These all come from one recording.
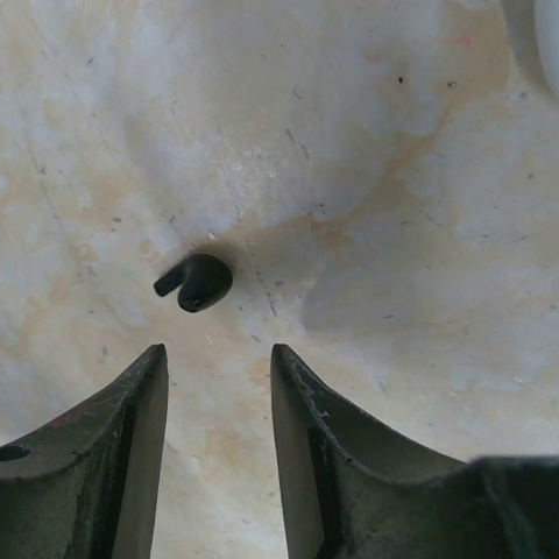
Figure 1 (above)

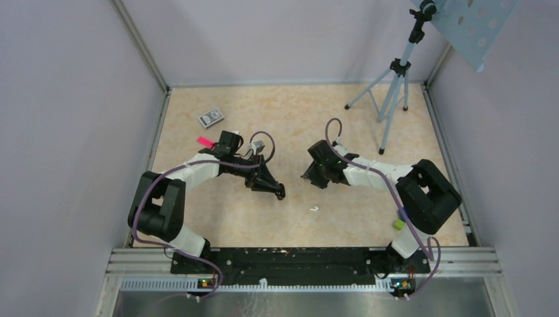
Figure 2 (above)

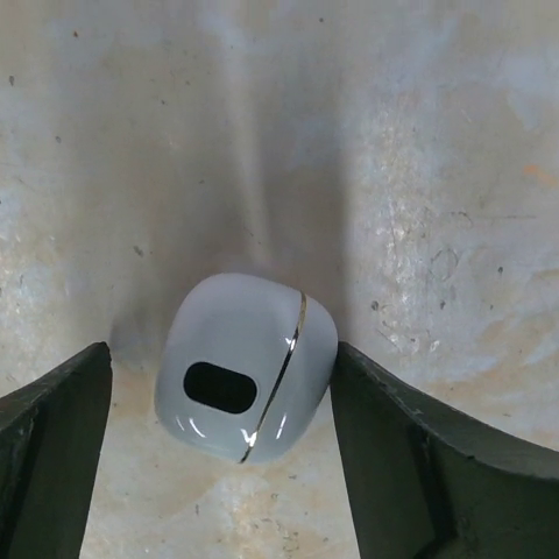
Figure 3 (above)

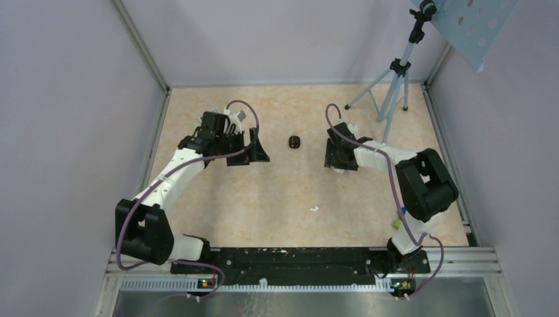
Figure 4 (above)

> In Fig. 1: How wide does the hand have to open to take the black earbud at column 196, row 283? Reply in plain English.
Somewhere near 0.7 inches.
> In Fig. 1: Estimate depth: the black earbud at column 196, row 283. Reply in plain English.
It's 6.0 inches away.
